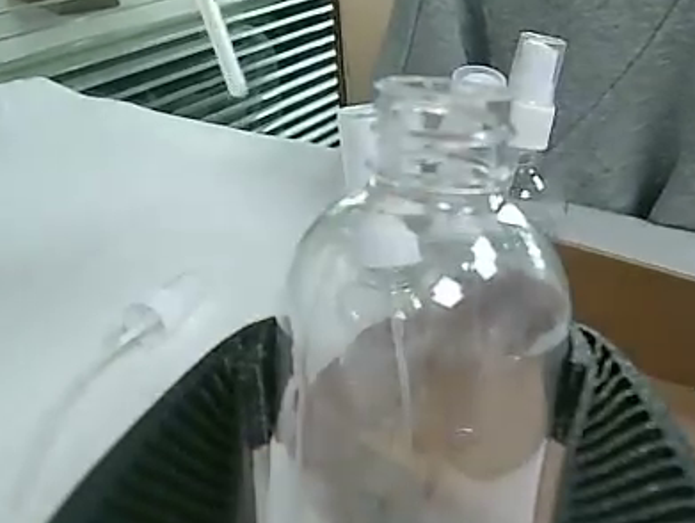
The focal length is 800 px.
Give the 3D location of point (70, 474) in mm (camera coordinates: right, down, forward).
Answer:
(-104, 80, 320)

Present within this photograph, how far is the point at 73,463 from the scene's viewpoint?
1.063 feet

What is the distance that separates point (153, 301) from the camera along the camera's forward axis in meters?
0.415

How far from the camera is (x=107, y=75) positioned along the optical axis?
3.197 ft

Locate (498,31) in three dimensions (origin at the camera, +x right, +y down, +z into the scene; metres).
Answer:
(0.090, -0.138, 0.469)

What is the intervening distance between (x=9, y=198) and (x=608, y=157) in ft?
1.230

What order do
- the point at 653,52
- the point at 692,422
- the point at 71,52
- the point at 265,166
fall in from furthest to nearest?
the point at 71,52, the point at 265,166, the point at 653,52, the point at 692,422

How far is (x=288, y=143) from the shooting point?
0.588 m

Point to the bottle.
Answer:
[422, 426]

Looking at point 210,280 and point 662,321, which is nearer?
point 662,321

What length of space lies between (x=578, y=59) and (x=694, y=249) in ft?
0.412

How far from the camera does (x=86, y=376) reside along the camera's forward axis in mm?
369

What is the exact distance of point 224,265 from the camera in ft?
1.453

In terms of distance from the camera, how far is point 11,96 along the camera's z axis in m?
0.708

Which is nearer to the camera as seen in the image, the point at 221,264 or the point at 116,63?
the point at 221,264

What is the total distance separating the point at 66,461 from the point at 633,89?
13.23 inches

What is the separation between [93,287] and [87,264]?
2.6 centimetres

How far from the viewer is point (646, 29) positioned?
0.406 metres
